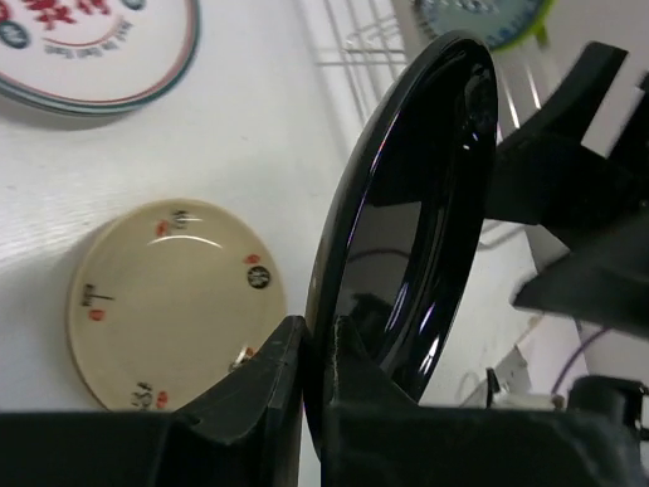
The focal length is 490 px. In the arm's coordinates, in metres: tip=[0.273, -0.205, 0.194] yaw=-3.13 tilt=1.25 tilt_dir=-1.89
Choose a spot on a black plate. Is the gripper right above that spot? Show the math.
Black plate: at (424, 242)
Where the gripper would land: (101, 355)
Gap right in the image ≈ 0.069 m
Gap up in the image ≈ 0.042 m
Image right, in the arm's axes = (cos(yaw), sin(yaw)) = (cos(-3.13), sin(-3.13)) = (-1.000, -0.012)
Image up, in the arm's axes = (-sin(yaw), cos(yaw)) = (0.012, -1.000)
Move = gap right · image right + gap up · image up = 0.069 · (-1.000, -0.012) + 0.042 · (0.012, -1.000) = (-0.068, -0.043) m
Goal = tip + move = (0.273, -0.205) + (-0.068, -0.043) = (0.205, -0.248) m
Distance to move = √((-0.068)² + (-0.043)²) = 0.080 m
Lined up (within 0.02 m)? 0.080 ≥ 0.02, so no
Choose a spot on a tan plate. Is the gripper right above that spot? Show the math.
Tan plate: at (179, 297)
Where the gripper would land: (101, 355)
Gap right in the image ≈ 0.046 m
Gap up in the image ≈ 0.039 m
Image right, in the arm's axes = (cos(yaw), sin(yaw)) = (cos(-3.13), sin(-3.13)) = (-1.000, -0.012)
Image up, in the arm's axes = (-sin(yaw), cos(yaw)) = (0.012, -1.000)
Move = gap right · image right + gap up · image up = 0.046 · (-1.000, -0.012) + 0.039 · (0.012, -1.000) = (-0.046, -0.040) m
Goal = tip + move = (0.273, -0.205) + (-0.046, -0.040) = (0.227, -0.245) m
Distance to move = √((-0.046)² + (-0.040)²) = 0.061 m
Lined up (within 0.02 m)? 0.061 ≥ 0.02, so no
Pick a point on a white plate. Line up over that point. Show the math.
White plate: at (78, 39)
Where the gripper would land: (101, 355)
Gap right in the image ≈ -0.035 m
Gap up in the image ≈ 0.180 m
Image right, in the arm's axes = (cos(yaw), sin(yaw)) = (cos(-3.13), sin(-3.13)) = (-1.000, -0.012)
Image up, in the arm's axes = (-sin(yaw), cos(yaw)) = (0.012, -1.000)
Move = gap right · image right + gap up · image up = -0.035 · (-1.000, -0.012) + 0.180 · (0.012, -1.000) = (0.037, -0.180) m
Goal = tip + move = (0.273, -0.205) + (0.037, -0.180) = (0.310, -0.385) m
Distance to move = √(0.037² + (-0.180)²) = 0.184 m
Lined up before the move (within 0.02 m)? 0.184 ≥ 0.02, so no
